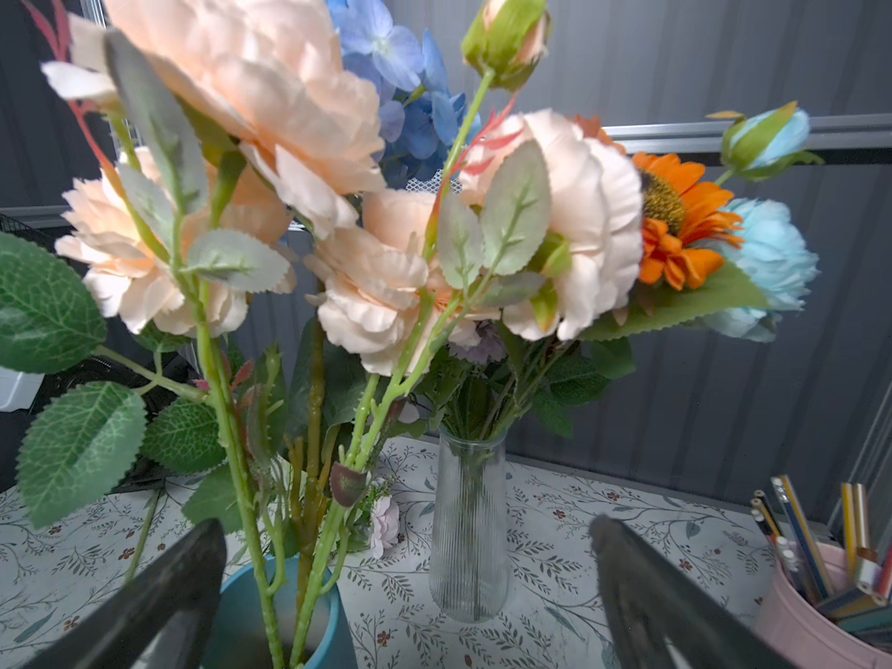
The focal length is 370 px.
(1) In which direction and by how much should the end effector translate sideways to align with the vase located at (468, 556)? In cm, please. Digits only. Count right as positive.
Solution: 5.0
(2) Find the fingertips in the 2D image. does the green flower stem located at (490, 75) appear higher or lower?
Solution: Higher
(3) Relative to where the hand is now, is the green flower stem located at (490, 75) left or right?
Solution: right
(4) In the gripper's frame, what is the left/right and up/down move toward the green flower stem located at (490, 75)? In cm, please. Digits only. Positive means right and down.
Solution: [2.3, -10.2]
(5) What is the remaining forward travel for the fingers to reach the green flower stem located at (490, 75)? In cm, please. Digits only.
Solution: 8.4
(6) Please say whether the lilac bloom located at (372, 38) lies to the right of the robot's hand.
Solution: No
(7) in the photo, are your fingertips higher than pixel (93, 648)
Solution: Yes
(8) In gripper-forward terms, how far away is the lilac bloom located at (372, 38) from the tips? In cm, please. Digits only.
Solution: 11.8
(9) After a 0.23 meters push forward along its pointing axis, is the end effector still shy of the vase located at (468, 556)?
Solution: No
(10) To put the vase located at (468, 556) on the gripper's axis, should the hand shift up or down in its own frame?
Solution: down
